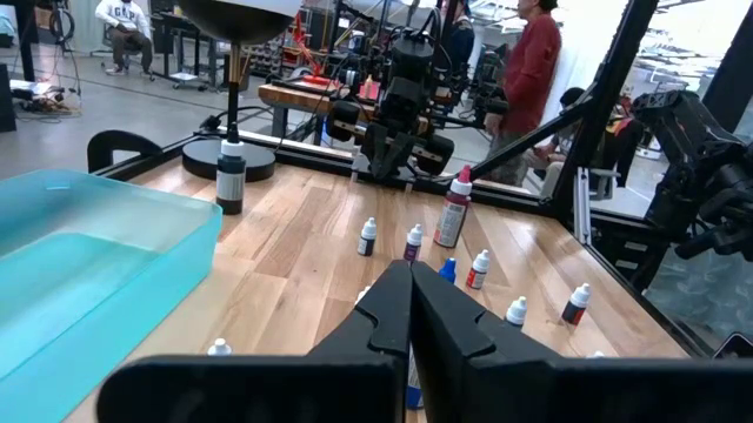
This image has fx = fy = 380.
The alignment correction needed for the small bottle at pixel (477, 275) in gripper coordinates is 4 in right and 6 in down.
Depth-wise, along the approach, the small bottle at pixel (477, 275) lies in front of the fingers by 11 in.
